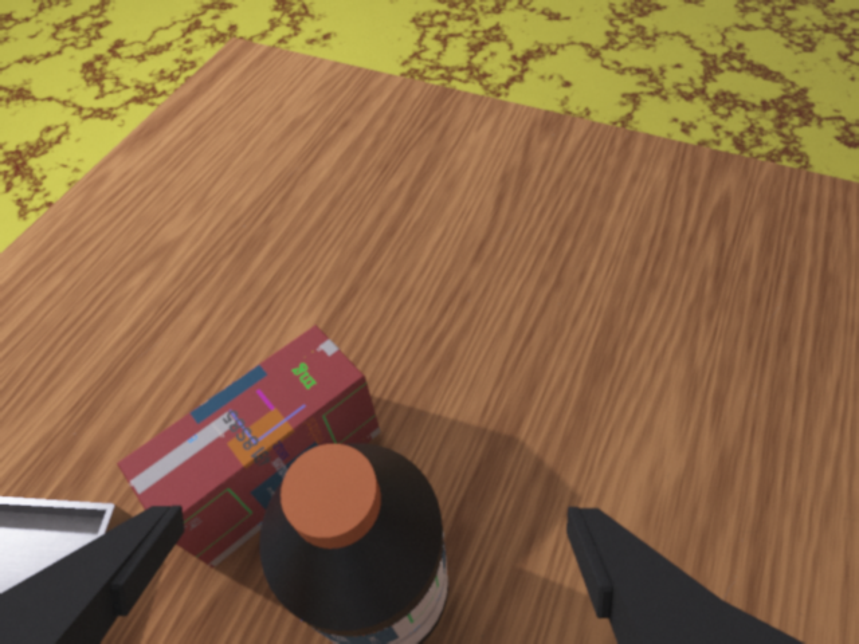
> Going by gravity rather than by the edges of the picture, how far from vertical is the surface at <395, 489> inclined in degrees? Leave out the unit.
36
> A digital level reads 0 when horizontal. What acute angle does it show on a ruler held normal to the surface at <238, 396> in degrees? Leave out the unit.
90
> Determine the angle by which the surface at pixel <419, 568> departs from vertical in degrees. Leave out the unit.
36
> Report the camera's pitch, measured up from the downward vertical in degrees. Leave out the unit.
34
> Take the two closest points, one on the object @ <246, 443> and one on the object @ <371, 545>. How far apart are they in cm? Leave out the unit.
3.2
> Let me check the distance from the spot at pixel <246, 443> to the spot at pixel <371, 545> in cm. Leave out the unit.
11.1
